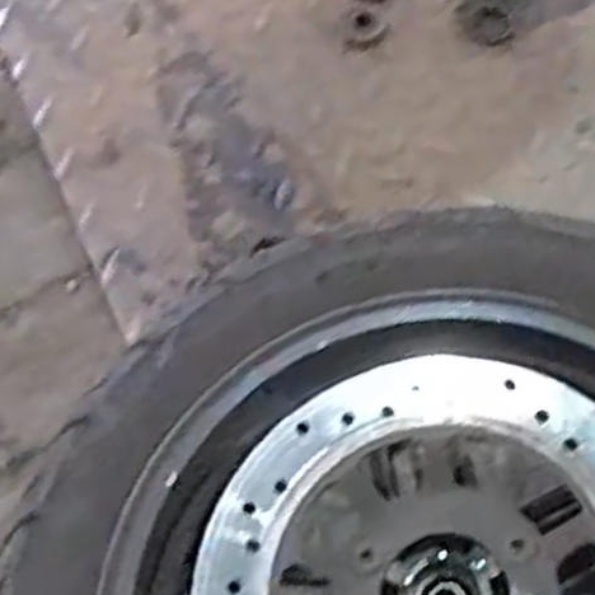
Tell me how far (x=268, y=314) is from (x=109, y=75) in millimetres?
275

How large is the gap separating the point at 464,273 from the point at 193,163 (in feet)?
0.78

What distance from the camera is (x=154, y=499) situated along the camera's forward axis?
477 millimetres

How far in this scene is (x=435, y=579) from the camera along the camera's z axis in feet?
1.39

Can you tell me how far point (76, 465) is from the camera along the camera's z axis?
48.0 cm

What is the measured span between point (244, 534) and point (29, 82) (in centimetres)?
41.6

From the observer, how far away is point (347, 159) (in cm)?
64.4

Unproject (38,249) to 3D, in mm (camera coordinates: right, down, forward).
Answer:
(-168, -30, 667)

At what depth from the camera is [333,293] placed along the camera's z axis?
0.52m

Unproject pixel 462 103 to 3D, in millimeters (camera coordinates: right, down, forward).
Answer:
(112, -131, 646)

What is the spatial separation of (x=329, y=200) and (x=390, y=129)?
66mm

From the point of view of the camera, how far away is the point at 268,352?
1.667 ft

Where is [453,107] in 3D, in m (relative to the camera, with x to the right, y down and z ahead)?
(0.106, -0.128, 0.646)

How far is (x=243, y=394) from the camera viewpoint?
0.50 m

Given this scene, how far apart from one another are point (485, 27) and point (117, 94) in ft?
0.85

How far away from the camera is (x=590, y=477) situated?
40.6 cm

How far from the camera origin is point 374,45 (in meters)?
0.68
